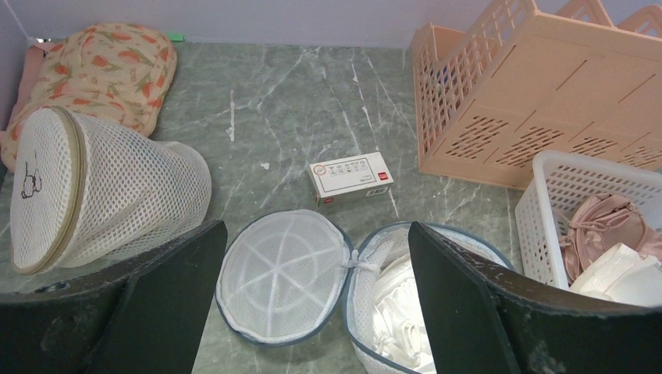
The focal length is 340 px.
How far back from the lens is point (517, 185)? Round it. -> 54 cm
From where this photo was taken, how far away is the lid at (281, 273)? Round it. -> 37 cm
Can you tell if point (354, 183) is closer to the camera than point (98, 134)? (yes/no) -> no
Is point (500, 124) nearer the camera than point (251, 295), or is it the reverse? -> point (251, 295)
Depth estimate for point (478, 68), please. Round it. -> 39 cm
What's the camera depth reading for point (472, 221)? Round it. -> 51 cm
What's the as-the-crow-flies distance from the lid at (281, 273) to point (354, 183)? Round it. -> 16 cm
